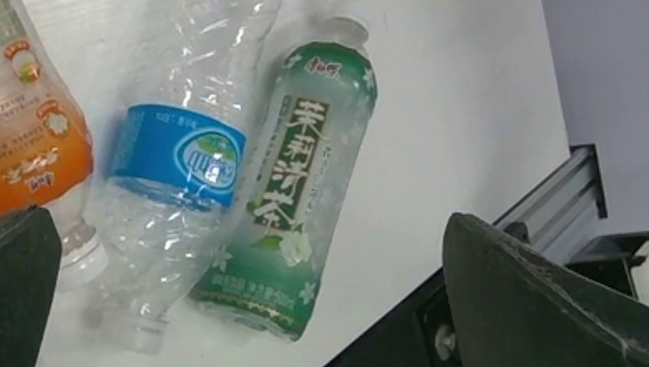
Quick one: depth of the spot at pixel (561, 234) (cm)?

82.9 centimeters.

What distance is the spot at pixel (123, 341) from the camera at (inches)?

13.6 inches.

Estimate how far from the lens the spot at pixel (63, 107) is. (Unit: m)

0.293 meters.

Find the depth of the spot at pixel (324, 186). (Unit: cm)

41.9 centimeters.

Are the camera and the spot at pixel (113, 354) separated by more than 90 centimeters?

No.

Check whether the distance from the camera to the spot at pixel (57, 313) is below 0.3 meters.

No.

